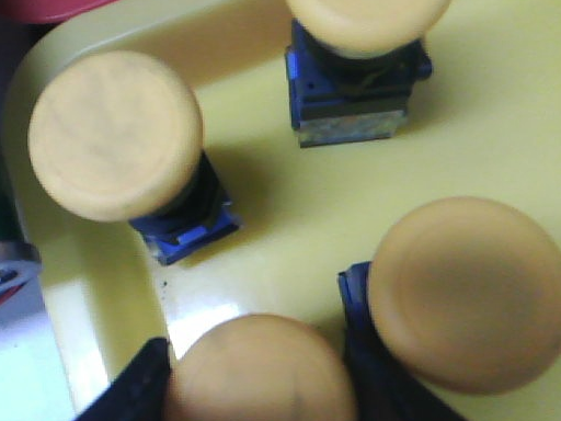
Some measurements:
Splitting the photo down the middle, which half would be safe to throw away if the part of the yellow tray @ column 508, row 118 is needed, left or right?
left

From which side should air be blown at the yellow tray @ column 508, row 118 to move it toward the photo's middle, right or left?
right

